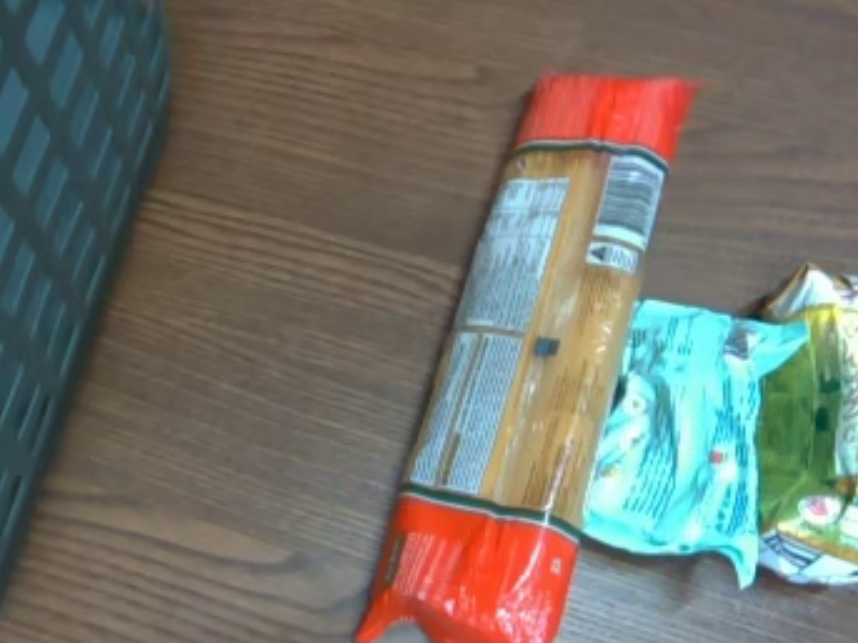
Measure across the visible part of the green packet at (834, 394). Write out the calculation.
Real span ≈ 13.1 cm
Edge pixels: (822, 584), (842, 277)
Span in pixels = √((842 - 822)² + (584 - 277)²) = 308 px
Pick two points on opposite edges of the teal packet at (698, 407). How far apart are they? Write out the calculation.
Real span ≈ 10.9 cm
Edge pixels: (666, 554), (719, 315)
Span in pixels = √((719 - 666)² + (554 - 315)²) = 245 px
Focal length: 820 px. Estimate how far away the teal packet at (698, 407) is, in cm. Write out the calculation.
Depth = focal length · real span / span in pixels = 820 · 10.9 / 245 = 36.5 cm
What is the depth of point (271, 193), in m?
0.43
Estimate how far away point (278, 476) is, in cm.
38.3
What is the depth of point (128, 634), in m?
0.36
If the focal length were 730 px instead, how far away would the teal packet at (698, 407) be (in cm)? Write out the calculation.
Depth = focal length · real span / span in pixels = 730 · 10.9 / 245 = 32.5 cm
